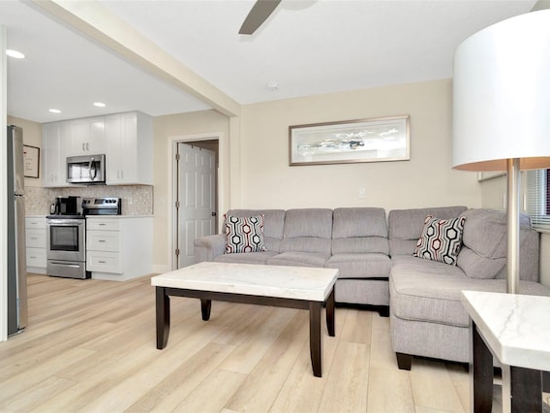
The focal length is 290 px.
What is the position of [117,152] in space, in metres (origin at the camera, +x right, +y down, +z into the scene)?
(-2.31, -0.79, 4.36)

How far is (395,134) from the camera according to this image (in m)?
3.36

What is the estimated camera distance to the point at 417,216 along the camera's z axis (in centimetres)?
303

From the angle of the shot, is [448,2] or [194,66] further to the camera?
[194,66]

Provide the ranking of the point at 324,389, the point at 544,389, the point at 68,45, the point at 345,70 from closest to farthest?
the point at 544,389 < the point at 324,389 < the point at 68,45 < the point at 345,70

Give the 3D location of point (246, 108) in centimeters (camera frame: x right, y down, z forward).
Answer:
(-39, -135, 403)

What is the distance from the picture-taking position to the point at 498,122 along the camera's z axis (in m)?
0.88

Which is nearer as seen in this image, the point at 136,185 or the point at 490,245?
the point at 490,245

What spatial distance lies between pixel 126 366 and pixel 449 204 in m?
3.28

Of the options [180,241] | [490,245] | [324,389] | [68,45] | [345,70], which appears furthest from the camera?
[180,241]

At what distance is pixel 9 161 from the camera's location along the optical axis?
2.19 metres

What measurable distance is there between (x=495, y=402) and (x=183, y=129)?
4431 millimetres

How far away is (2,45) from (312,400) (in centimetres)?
313

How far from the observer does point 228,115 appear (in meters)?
3.93

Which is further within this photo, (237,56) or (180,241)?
(180,241)

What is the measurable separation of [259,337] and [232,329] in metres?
0.27

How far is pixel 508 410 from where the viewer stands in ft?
1.85

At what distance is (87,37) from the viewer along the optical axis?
2.38 metres

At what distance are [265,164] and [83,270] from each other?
9.55 feet

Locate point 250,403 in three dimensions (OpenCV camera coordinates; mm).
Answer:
(-117, 939, 1401)

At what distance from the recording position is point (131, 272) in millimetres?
4109

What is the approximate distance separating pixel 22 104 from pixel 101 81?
5.18 ft

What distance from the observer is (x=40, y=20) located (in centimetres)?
220
